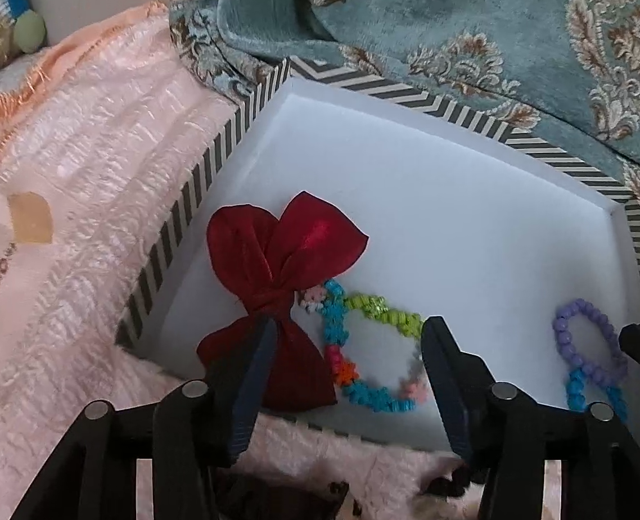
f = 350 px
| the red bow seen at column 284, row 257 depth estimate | 16.6cm |
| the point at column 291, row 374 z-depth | 14.7cm |
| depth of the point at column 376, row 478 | 14.1cm |
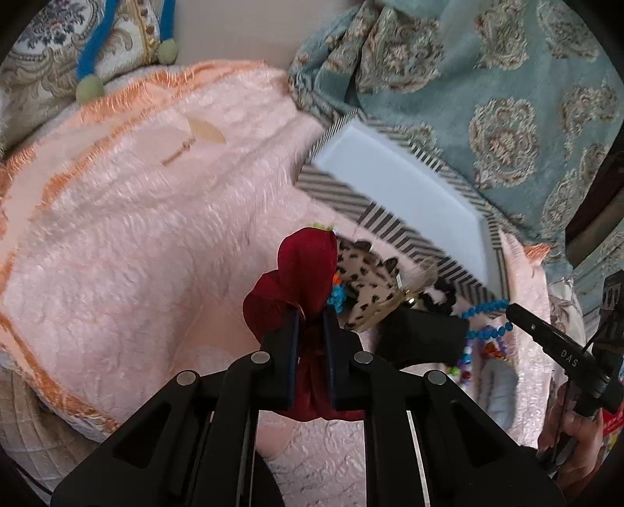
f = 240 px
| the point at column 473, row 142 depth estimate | 37.1cm |
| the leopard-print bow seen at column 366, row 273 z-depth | 17.1cm |
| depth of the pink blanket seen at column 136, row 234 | 14.1cm |
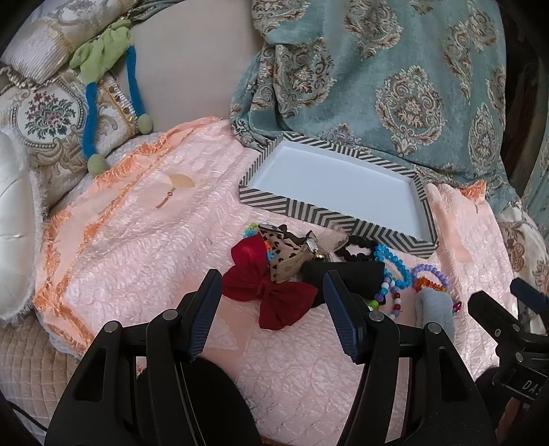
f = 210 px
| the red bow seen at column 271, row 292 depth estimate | 20.8cm |
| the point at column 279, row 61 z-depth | 38.5cm |
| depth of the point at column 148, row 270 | 22.4cm |
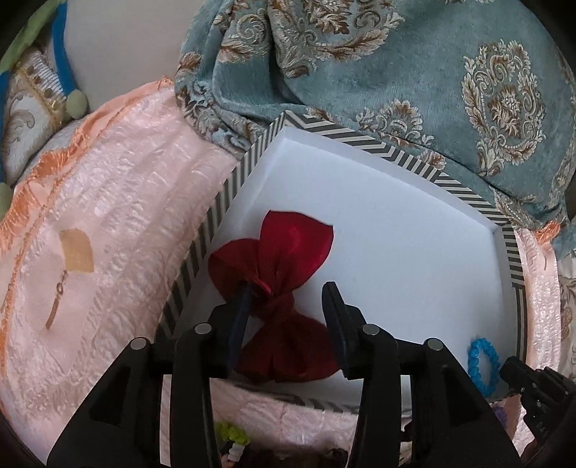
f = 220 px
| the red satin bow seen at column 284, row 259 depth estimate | 12.9cm |
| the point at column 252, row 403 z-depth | 10.7cm |
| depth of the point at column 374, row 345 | 6.7cm |
